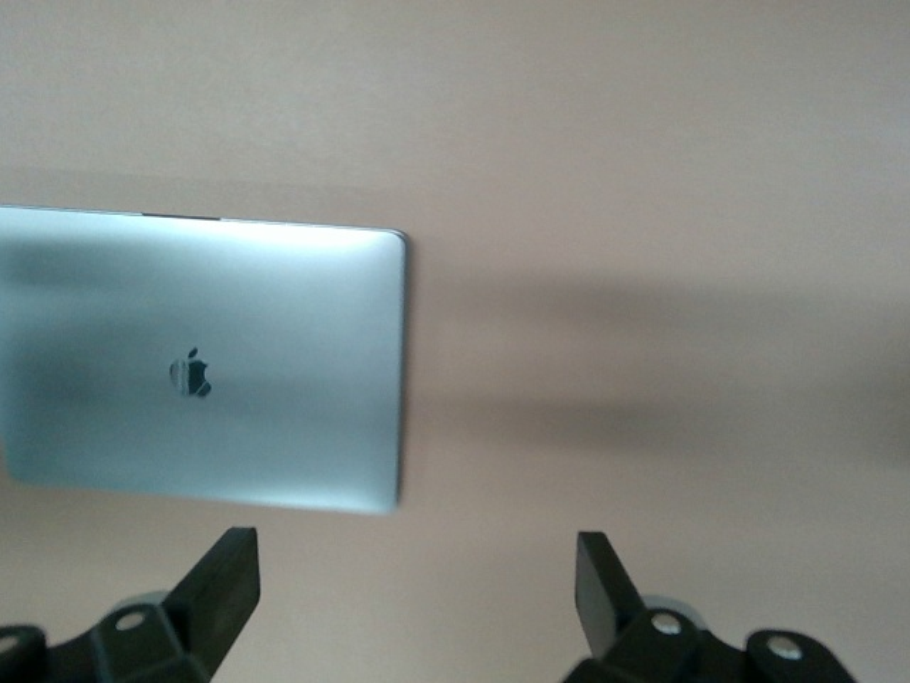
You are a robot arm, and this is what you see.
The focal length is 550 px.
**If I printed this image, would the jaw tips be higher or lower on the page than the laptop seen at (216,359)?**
lower

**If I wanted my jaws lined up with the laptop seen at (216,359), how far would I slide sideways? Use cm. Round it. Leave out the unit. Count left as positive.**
16

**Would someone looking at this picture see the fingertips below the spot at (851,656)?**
no

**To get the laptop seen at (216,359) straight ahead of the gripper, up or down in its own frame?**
up

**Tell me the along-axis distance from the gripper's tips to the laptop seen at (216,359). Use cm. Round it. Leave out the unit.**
24

